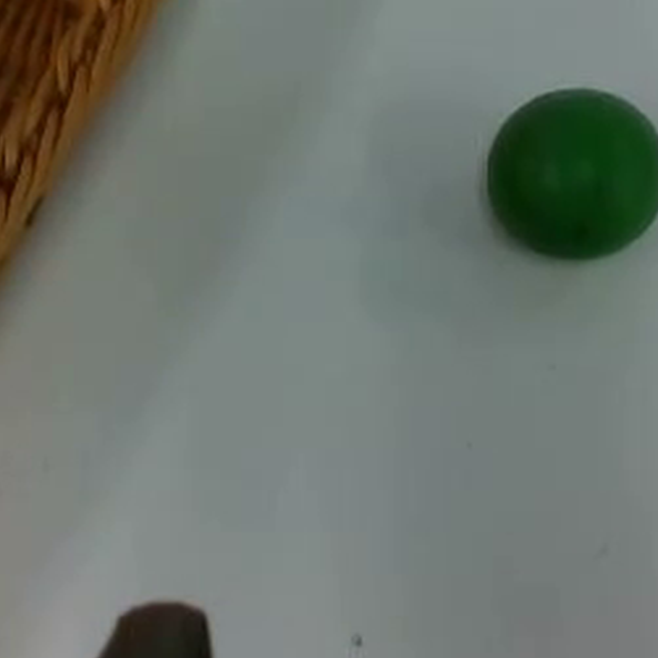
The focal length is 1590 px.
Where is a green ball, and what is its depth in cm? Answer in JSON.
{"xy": [578, 161], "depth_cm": 38.3}
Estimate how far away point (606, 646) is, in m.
0.372
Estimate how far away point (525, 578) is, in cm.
37.9
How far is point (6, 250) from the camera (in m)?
0.370
